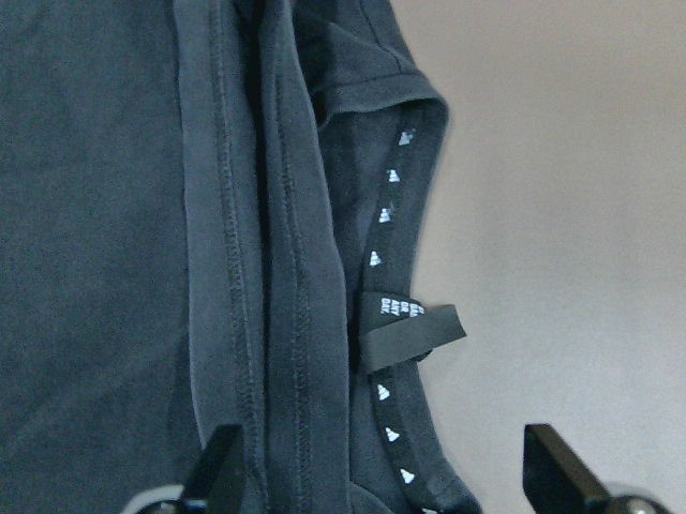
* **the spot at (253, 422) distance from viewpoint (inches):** 7.2
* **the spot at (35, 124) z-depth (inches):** 8.0
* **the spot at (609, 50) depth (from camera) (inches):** 11.1
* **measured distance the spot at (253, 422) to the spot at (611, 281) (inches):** 7.3
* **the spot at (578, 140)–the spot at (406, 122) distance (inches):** 3.8
